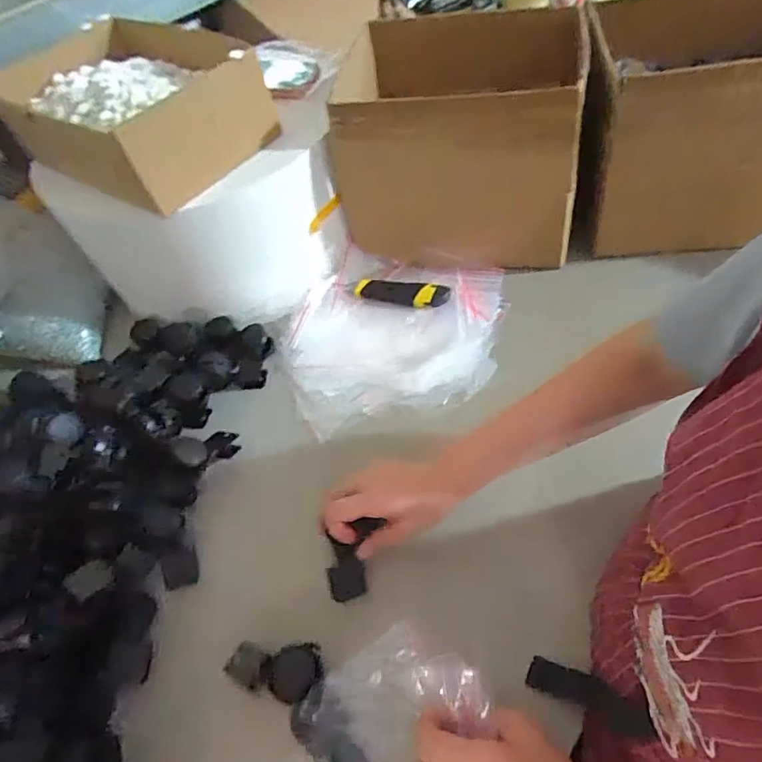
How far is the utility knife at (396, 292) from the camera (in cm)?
73.0
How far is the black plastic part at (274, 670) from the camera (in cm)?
47.5
